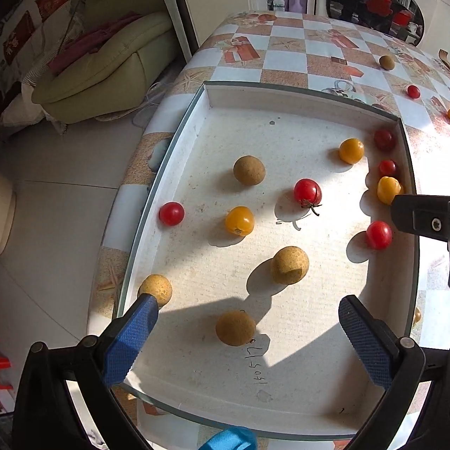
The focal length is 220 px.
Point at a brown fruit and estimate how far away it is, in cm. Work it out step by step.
Location: (249, 172)
Endpoints: (238, 159), (260, 182)
Apparent size = √((260 − 238)² + (182 − 159)²) = 32 px
True size ≈ 2.5 cm
Distance = focal length × true size / apparent size = 220 × 2.5 / 32 = 17.2 cm
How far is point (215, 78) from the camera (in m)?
0.23
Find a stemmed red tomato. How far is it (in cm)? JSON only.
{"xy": [308, 194], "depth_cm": 15.6}
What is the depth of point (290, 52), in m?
0.25
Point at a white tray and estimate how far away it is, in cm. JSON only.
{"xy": [304, 385], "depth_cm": 13.5}
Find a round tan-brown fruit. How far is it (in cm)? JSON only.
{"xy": [236, 326], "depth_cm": 13.1}
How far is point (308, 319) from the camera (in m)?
0.15
